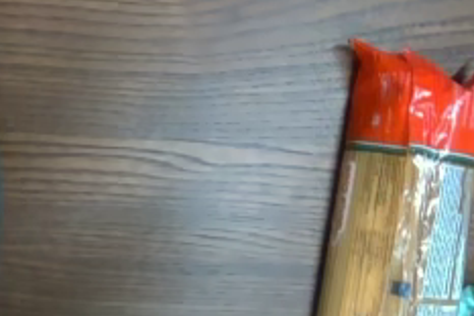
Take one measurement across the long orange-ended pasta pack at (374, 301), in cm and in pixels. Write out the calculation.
Actual span ≈ 7.8 cm
Edge pixels: (317, 293), (456, 313)
Span in pixels = √((456 − 317)² + (313 − 293)²) = 140 px
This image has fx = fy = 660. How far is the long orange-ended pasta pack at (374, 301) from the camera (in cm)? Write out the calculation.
Distance = focal length × actual span / span in pixels = 660 × 7.8 / 140 = 36.8 cm
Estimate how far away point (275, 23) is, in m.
0.401
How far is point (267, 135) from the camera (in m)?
0.402
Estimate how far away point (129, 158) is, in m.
0.395
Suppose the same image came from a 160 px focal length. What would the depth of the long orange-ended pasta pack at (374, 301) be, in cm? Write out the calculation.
Distance = focal length × actual span / span in pixels = 160 × 7.8 / 140 = 8.9 cm
